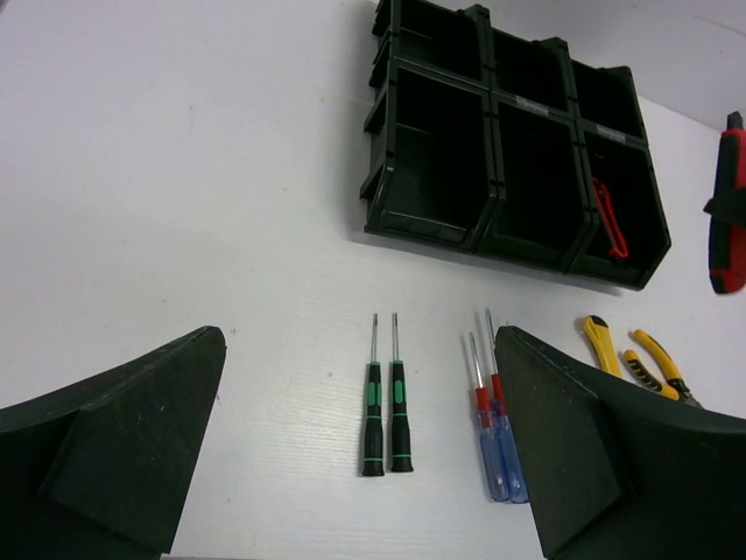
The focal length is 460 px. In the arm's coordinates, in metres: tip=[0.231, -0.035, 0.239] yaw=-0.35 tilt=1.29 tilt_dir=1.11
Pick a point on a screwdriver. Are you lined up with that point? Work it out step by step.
Screwdriver: pixel (374, 426)
Spot straight below the gripper: (264, 415)
Error right in the picture ≈ 0.093 m
Error up in the picture ≈ -0.007 m
Picture right, in the arm's axes = (cos(yaw), sin(yaw)) = (cos(-0.35), sin(-0.35)) = (0.939, -0.343)
Picture up, in the arm's axes = (-sin(yaw), cos(yaw)) = (0.343, 0.939)
Move = error right × picture right + error up × picture up = 0.093 × (0.939, -0.343) + (-0.007) × (0.343, 0.939) = (0.085, -0.038) m
Target = tip + move = (0.231, -0.035) + (0.085, -0.038) = (0.316, -0.073) m
Length of the move = √(0.085² + (-0.038)²) = 0.093 m
Lined up (within 0.02 m)? 0.093 ≥ 0.02, so no
